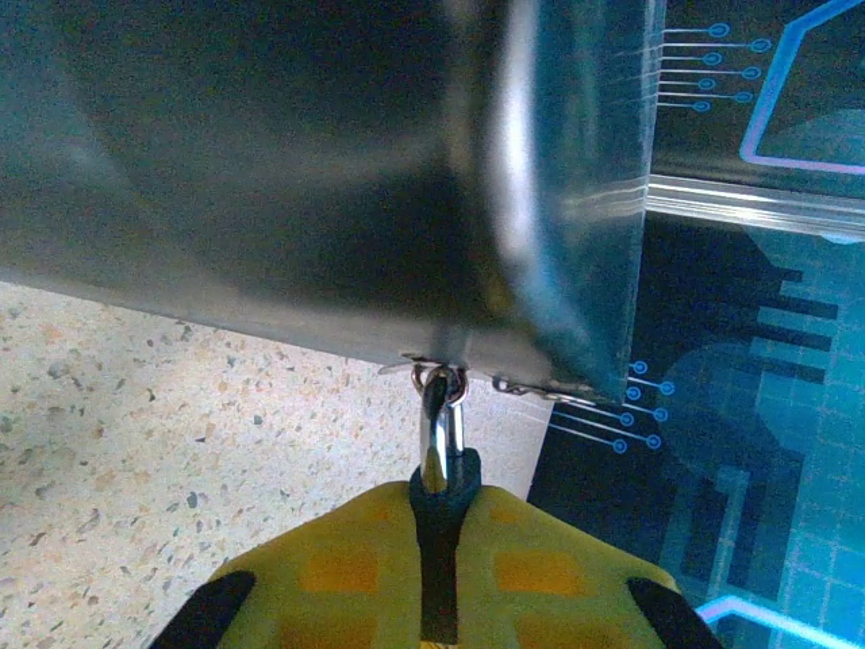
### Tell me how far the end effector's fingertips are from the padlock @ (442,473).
about 0.6 inches

